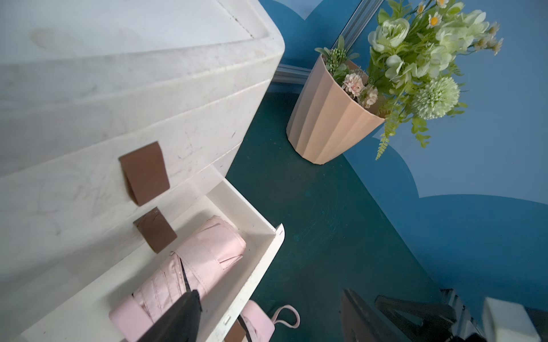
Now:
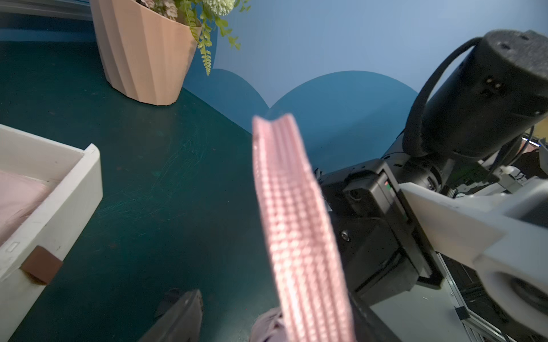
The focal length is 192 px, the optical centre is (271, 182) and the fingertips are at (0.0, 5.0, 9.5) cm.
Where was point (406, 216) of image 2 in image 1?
out of view
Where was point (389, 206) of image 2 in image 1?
out of view
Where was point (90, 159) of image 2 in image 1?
[279, 241]
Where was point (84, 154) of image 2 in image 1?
[276, 234]
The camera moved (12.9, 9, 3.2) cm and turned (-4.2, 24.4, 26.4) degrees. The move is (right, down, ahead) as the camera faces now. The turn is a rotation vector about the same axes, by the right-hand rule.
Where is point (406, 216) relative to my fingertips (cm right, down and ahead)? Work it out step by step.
Match in image 1: out of view, so can't triangulate
Depth by eye ≈ 12.7 cm
Right of the camera ≈ 9.0 cm
Down from the camera ≈ 2.1 cm
Offset = (right, down, depth) − fingertips = (9.0, 2.1, 12.7) − (0.0, 5.0, 9.5) = (9.0, -2.9, 3.2) cm
Between the fingers? no
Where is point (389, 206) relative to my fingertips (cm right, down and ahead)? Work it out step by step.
Match in image 1: out of view, so can't triangulate
Depth by eye ≈ 12.7 cm
Right of the camera = (x − centre x) × depth ÷ focal length = (389 − 271) × 12.7 ÷ 192 = 7.8 cm
Down from the camera = (y − centre y) × depth ÷ focal length = (206 − 182) × 12.7 ÷ 192 = 1.6 cm
Offset = (right, down, depth) − fingertips = (7.8, 1.6, 12.7) − (0.0, 5.0, 9.5) = (7.8, -3.4, 3.2) cm
Between the fingers? no
